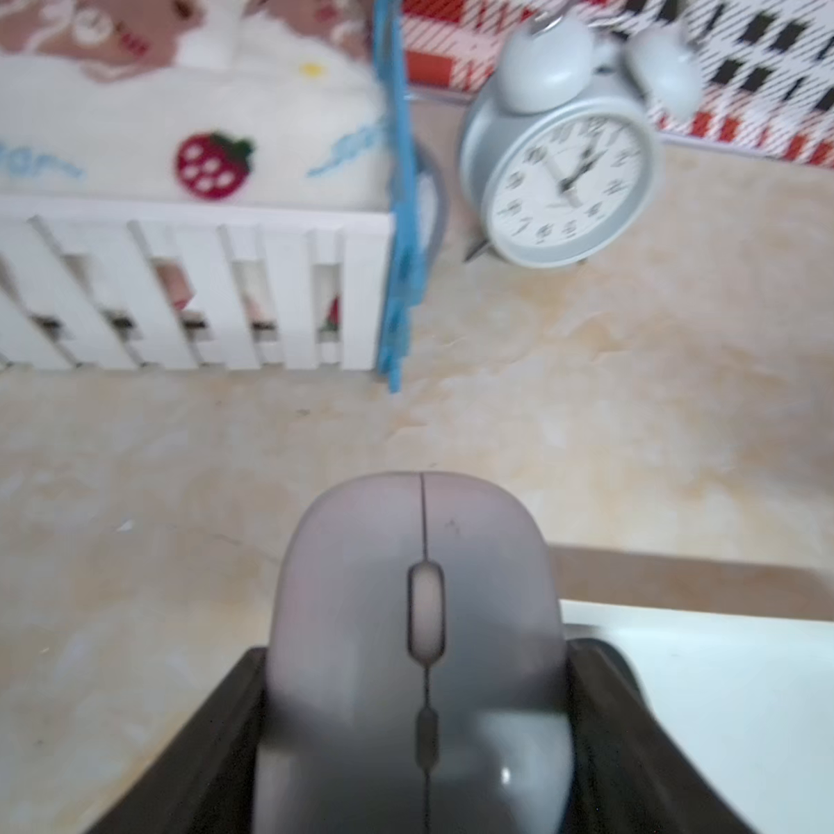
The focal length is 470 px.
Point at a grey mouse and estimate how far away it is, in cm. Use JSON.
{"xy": [417, 731], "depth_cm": 7.7}
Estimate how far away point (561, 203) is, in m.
0.288
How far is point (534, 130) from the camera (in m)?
0.236
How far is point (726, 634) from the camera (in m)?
0.243
